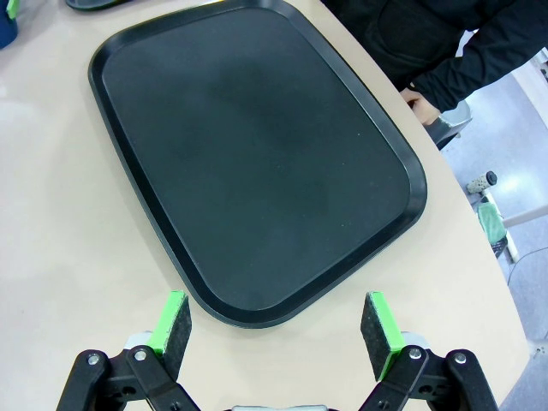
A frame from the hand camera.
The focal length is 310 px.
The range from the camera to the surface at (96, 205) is 0.24 m.
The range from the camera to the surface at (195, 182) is 0.26 m.
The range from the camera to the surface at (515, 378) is 0.29 m.
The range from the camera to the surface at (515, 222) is 1.32 m.
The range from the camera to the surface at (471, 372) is 0.07 m.
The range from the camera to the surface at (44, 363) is 0.19 m.
